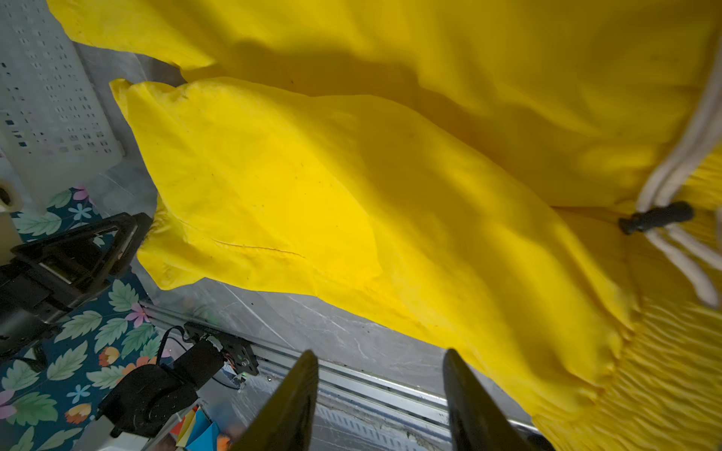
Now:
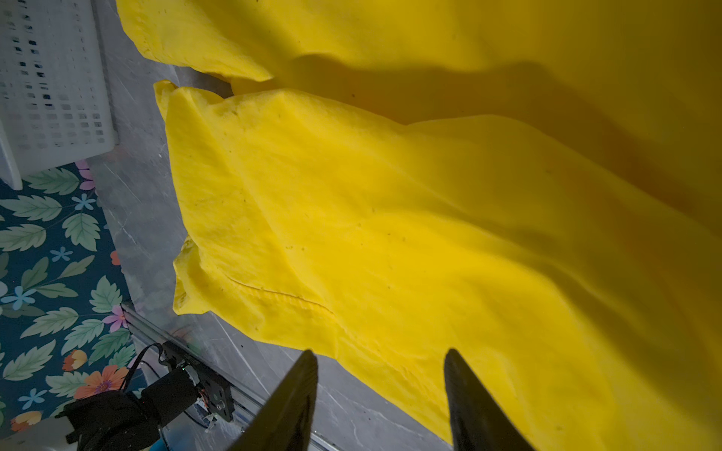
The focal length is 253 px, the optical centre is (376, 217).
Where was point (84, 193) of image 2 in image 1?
[78, 203]
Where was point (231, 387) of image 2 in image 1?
[251, 344]
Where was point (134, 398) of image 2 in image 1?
[167, 368]
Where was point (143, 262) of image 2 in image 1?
hidden
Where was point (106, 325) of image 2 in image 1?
[130, 322]
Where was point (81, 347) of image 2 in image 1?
[112, 344]
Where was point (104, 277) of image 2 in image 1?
[117, 279]
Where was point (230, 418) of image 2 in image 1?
[256, 372]
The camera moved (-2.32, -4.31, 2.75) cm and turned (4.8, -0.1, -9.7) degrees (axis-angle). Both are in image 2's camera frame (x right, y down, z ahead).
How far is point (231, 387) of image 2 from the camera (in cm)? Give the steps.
Same point in image 1: (251, 344)
Lens distortion: small, but non-square pixels can throw off triangulation
Estimated depth: about 38.7 cm
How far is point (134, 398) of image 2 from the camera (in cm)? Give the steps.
Same point in image 1: (167, 368)
Lens distortion: small, but non-square pixels can throw off triangulation
Estimated depth: about 37.1 cm
